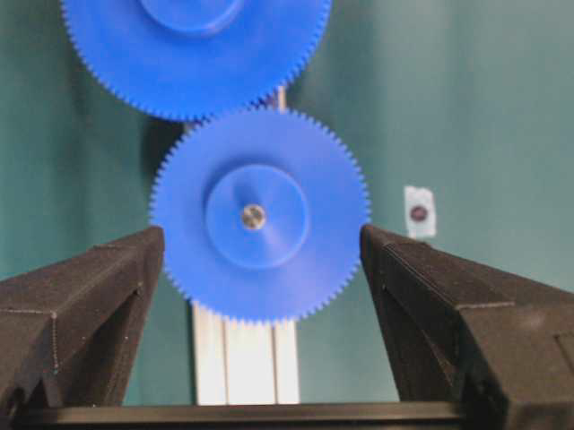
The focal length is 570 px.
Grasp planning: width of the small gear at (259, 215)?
12.2cm.
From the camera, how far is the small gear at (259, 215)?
29.0cm.
